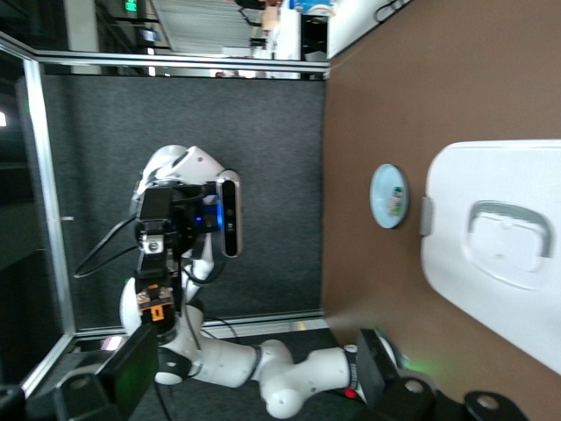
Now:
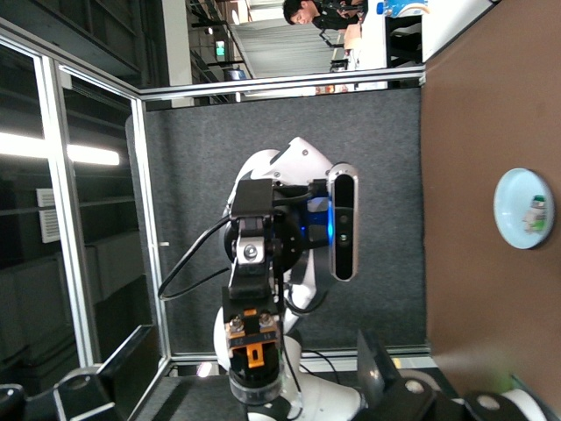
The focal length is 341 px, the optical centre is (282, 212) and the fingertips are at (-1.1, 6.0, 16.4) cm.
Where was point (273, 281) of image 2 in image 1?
[173, 262]
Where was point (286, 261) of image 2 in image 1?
[183, 246]
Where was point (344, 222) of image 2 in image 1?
[230, 214]
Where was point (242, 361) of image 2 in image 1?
[148, 317]
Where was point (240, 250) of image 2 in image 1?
[146, 244]
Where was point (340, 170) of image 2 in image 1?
[226, 176]
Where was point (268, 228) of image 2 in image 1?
[167, 227]
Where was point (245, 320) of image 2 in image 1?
[150, 291]
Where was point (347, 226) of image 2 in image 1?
[232, 217]
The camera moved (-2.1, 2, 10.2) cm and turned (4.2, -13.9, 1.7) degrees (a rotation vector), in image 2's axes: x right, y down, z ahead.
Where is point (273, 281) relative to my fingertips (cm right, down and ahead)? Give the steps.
In image 1: (173, 262)
Lens distortion: small, but the shift is too small to rely on once the turn is undone
Estimated depth ≈ 25.8 cm
Right of the camera = (x − centre x) × depth ÷ focal length = (273 − 282) × 25.8 ÷ 341 = -0.7 cm
Down from the camera = (y − centre y) × depth ÷ focal length = (281 − 212) × 25.8 ÷ 341 = 5.2 cm
From the fingertips = (right, down, depth) − fingertips = (-0.7, 5.2, 25.8) − (-1.1, 6.0, 16.4) = (0.4, -0.8, 9.4) cm
If I closed now, would that point be between the fingertips? no
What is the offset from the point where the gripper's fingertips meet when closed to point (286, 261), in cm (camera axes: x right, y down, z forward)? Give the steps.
In image 1: (183, 246)
Lens distortion: small
With the camera's turn undone = (183, 246) rotated by (-4.2, 13.9, -1.7) degrees = (269, 271)
Shift in x = 269 − 286 = -17 px
Pixels from centre = 269 − 282 = -13 px
Depth = (focal length × move right − pixels from centre × move ahead) ÷ shift = (341 × (-2.1) − (-13) × 10.2) ÷ (-17) = (-716.1 − (-132.6)) ÷ (-17) = -583.5 ÷ (-17) = 34.3 cm
Right of the camera = (x − centre x) × depth ÷ focal length = (286 − 282) × 34.3 ÷ 341 = 0.4 cm
Down from the camera = (y − centre y) × depth ÷ focal length = (261 − 212) × 34.3 ÷ 341 = 4.9 cm
From the fingertips = (right, down, depth) − fingertips = (0.4, 4.9, 34.3) − (-1.1, 6.0, 16.4) = (1.5, -1.1, 17.9) cm
If I closed now, would that point be between the fingertips? no
